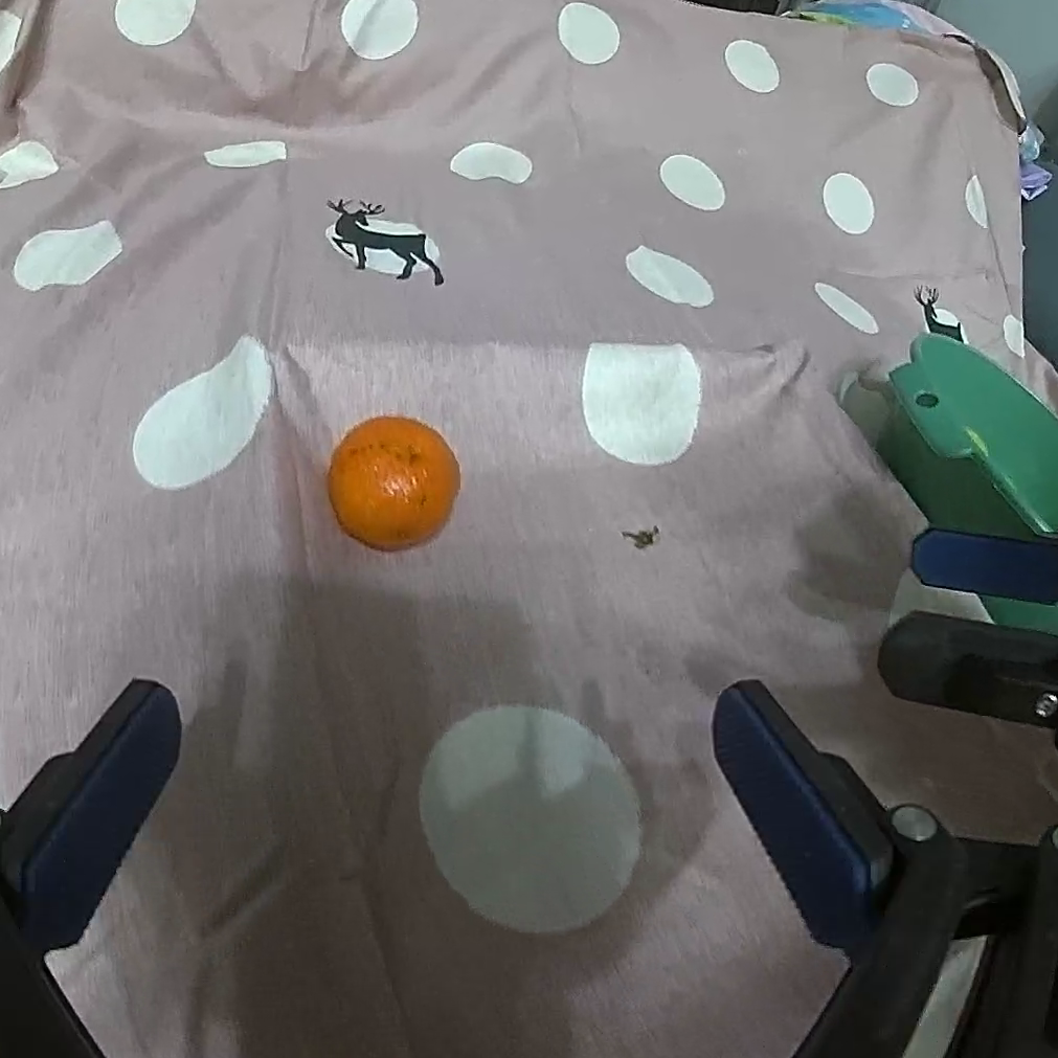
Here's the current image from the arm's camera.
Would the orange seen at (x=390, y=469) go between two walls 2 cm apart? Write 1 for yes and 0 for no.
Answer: 0
